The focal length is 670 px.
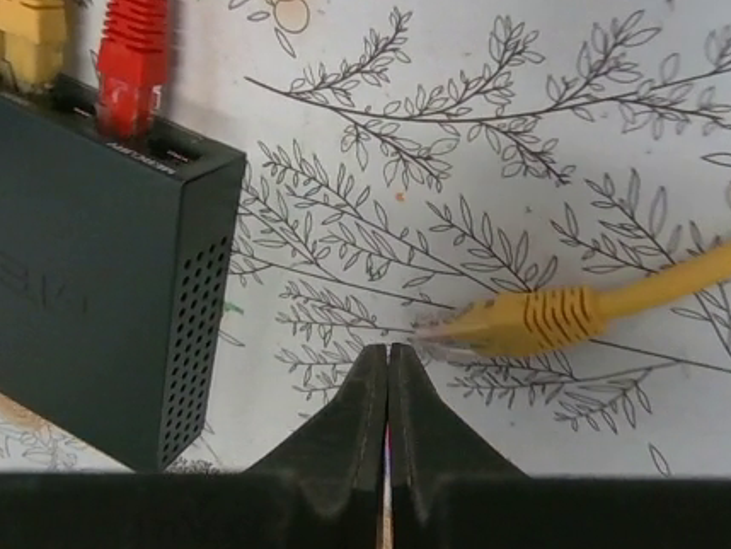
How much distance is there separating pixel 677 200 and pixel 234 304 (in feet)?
0.386

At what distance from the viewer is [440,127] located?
14.3cm

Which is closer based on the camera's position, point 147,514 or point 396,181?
point 147,514

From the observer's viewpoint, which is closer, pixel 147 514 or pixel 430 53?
pixel 147 514

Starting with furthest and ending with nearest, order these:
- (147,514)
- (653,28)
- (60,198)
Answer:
(60,198) > (653,28) > (147,514)

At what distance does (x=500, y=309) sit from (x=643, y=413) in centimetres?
4.3

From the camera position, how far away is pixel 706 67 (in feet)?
0.385

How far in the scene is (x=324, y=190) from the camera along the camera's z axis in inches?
6.37

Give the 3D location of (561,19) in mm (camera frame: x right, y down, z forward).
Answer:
(37, -48, 124)

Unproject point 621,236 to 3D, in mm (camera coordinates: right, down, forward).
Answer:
(53, -8, 136)

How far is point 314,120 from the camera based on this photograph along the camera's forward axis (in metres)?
0.155

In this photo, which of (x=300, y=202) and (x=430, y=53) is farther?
(x=300, y=202)

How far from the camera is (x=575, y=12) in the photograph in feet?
0.403

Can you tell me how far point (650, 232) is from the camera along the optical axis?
0.438 ft

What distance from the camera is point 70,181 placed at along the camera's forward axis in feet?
0.527

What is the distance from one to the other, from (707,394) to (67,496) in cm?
14.1

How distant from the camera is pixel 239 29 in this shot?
0.153 metres

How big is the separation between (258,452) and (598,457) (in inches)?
4.14

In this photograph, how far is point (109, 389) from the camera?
7.40 inches

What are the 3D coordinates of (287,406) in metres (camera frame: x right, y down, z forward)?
(-0.023, 0.039, 0.198)

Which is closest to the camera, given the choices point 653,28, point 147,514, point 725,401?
point 147,514
